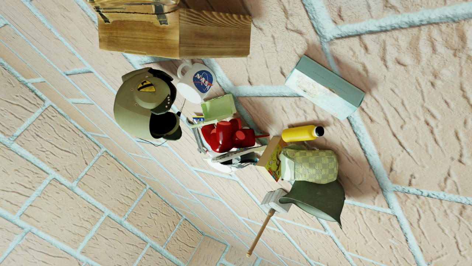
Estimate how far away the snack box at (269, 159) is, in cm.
115.4
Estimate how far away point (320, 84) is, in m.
0.774
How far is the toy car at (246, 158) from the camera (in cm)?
137.1
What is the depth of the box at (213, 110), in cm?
114.2
